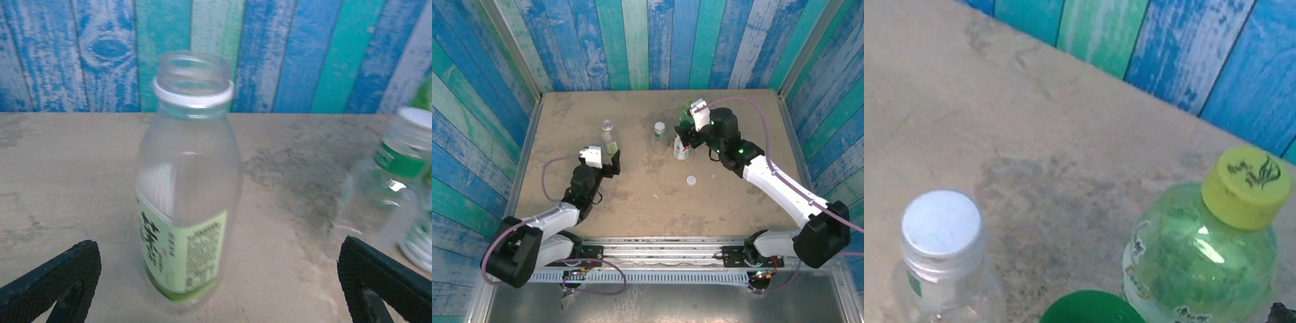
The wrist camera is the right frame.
Do you know how wide the yellow-green cap located at [1248, 185] is? No need to be exact. ~3 cm.
What's nearer the camera in this picture, the yellow-green cap located at [1248, 185] or the white cap located at [943, 225]? The yellow-green cap.
The green bottle located at [1189, 293] — depth? No need to be exact. ~21 cm.
